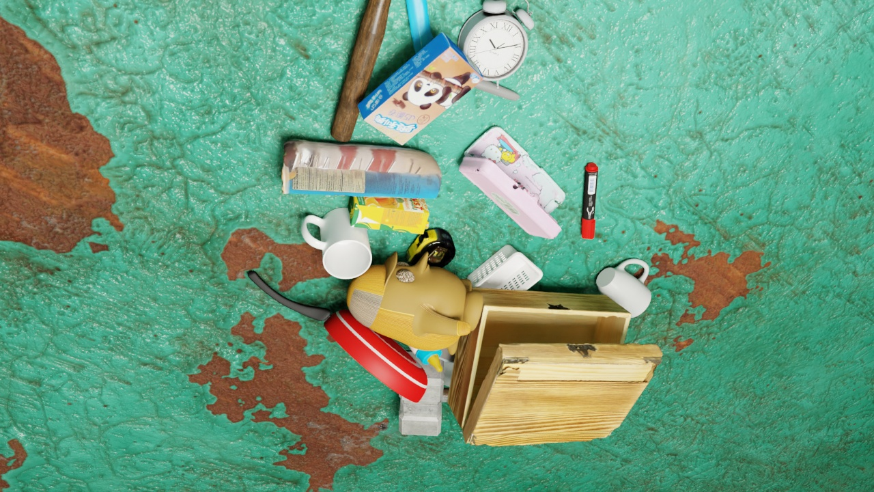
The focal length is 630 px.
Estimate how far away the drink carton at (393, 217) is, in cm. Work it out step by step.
Opposite edges: (349, 212), (428, 216)
Actual size across the line of sight: about 12.4 cm
Apparent size = sqrt((428 - 349)^2 + (216 - 212)^2) = 79 px
Depth = focal length * actual size / apparent size = 630 * 12.4 / 79 = 98.9 cm
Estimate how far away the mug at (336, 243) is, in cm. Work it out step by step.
Opposite edges: (311, 214), (355, 278)
Actual size across the line of sight: about 12.0 cm
Apparent size = sqrt((355 - 311)^2 + (278 - 214)^2) = 78 px
Depth = focal length * actual size / apparent size = 630 * 12.0 / 78 = 96.9 cm
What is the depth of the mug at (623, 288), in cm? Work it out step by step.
Opposite edges: (632, 258), (632, 318)
Actual size across the line of sight: about 11.2 cm
Apparent size = 318 - 258 = 60 px
Depth = focal length * actual size / apparent size = 630 * 11.2 / 60 = 117.6 cm
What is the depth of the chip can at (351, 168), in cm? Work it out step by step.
Opposite edges: (283, 165), (440, 173)
Actual size across the line of sight: about 23.2 cm
Apparent size = sqrt((440 - 283)^2 + (173 - 165)^2) = 157 px
Depth = focal length * actual size / apparent size = 630 * 23.2 / 157 = 93.1 cm
